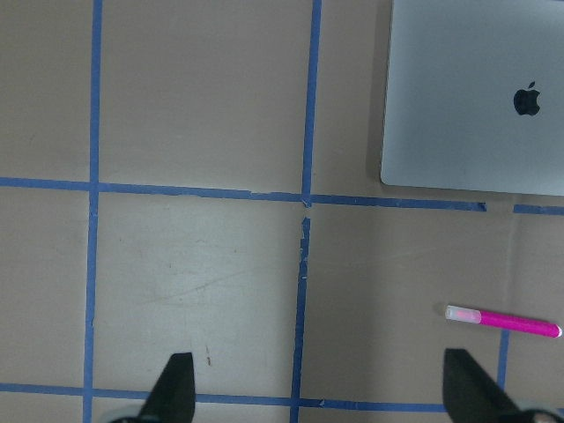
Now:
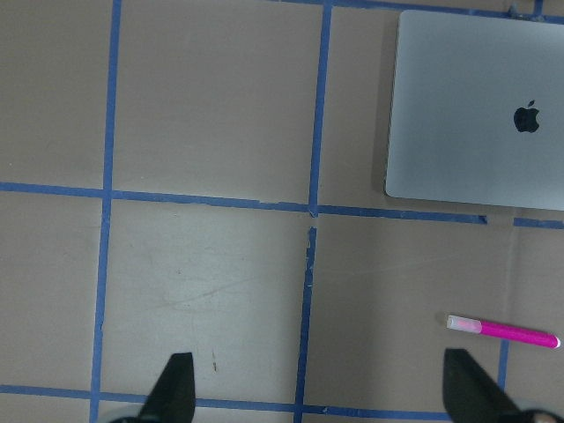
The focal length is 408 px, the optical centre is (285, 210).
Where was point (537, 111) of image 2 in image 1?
[537, 93]
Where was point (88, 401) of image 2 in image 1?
[81, 397]
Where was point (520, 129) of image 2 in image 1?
[520, 113]
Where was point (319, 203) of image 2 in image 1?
[312, 192]
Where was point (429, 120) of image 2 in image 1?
[425, 104]
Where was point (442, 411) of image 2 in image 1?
[442, 404]
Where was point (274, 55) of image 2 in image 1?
[263, 39]
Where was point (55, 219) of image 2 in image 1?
[41, 214]
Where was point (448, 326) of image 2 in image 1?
[447, 317]
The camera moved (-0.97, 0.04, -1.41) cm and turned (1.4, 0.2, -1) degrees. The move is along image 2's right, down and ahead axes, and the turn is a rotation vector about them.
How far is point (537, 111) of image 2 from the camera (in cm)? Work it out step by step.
Same point in image 1: (537, 93)
Lens distortion: small
With the camera's turn undone = (537, 93) rotated by (-1.4, -0.2, 1) degrees = (535, 108)
Parallax in y = 108 - 111 = -3 px, too small to triangulate
Depth ~ 47.0 cm
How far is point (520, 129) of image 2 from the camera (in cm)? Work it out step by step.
Same point in image 1: (520, 113)
Lens distortion: small
With the camera's turn undone = (520, 113) rotated by (-1.4, -0.2, 1) degrees = (518, 128)
Parallax in x = 518 - 520 = -2 px, too small to triangulate
Depth ~ 47.1 cm
